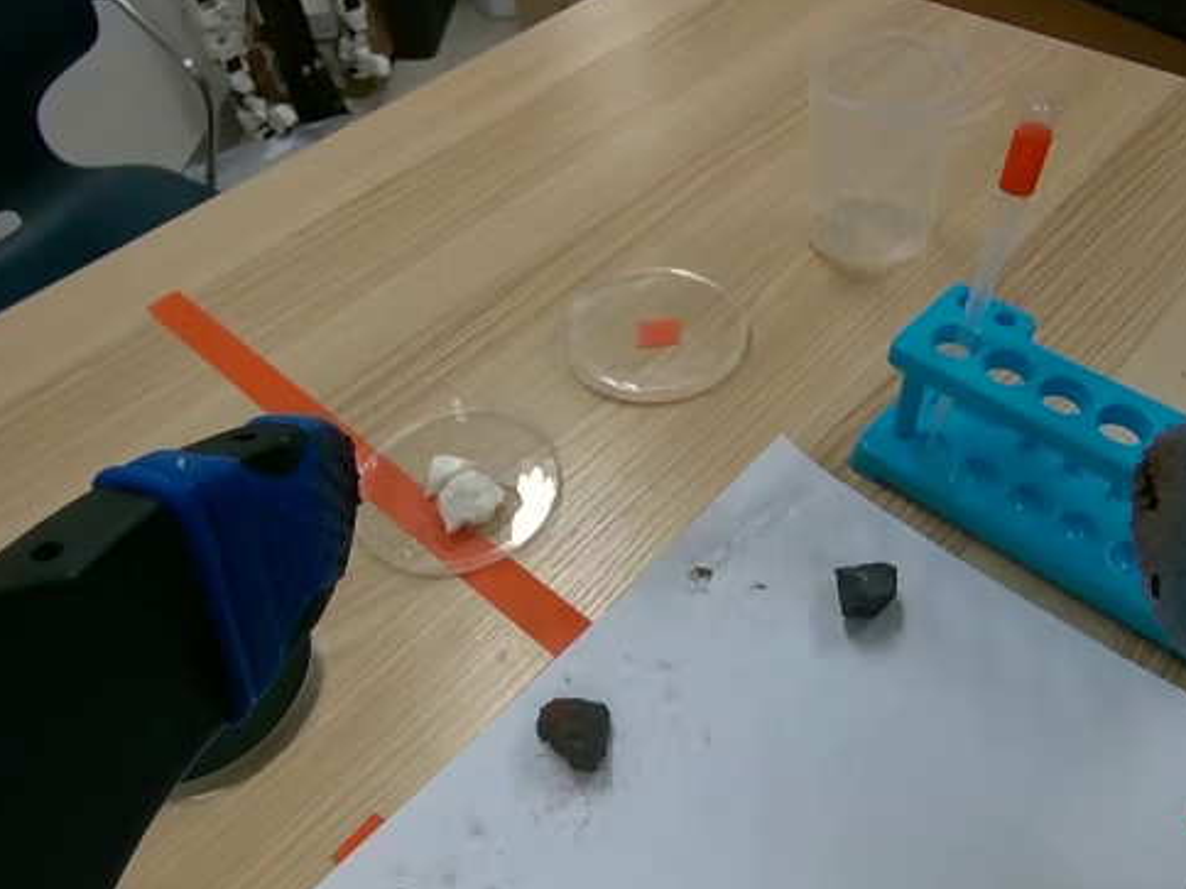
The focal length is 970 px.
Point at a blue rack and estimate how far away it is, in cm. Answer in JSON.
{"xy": [1025, 400], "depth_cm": 33.7}
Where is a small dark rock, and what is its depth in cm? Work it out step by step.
Location: (572, 726)
Edge pixels: (538, 727), (608, 741)
Size in pixels = √((608 - 538)² + (741 - 727)²) = 71 px
Real size ≈ 2.4 cm
Depth = focal length × real size / size in pixels = 970 × 2.4 / 71 = 32.8 cm
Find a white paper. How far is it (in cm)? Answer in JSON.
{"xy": [910, 821], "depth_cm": 31.7}
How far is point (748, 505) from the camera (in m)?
0.396
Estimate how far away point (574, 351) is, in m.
0.471
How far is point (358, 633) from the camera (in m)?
0.375
